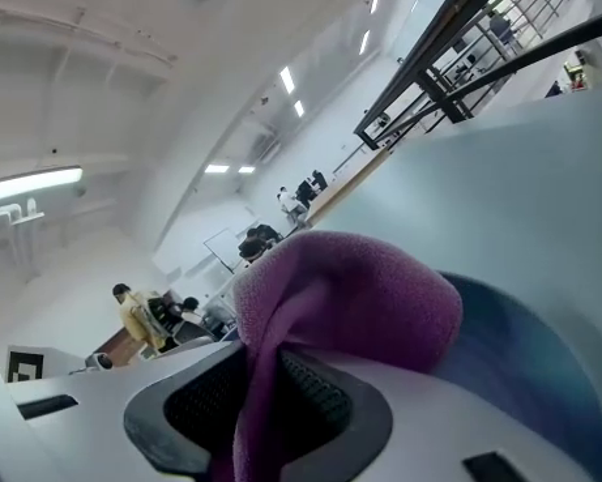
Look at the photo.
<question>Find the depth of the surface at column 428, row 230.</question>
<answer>29 centimetres</answer>
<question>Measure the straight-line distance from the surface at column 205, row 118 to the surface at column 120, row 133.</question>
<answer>137 centimetres</answer>
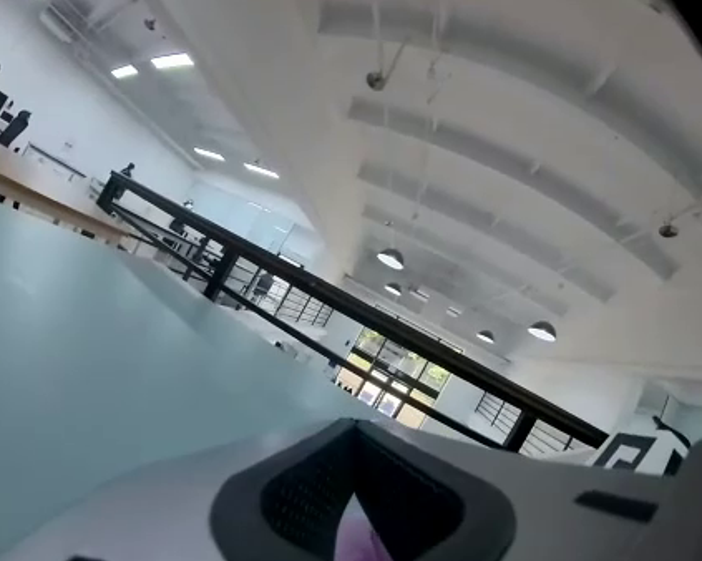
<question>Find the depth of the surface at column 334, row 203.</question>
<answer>505 centimetres</answer>
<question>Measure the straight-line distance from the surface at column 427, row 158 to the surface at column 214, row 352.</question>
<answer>447 centimetres</answer>
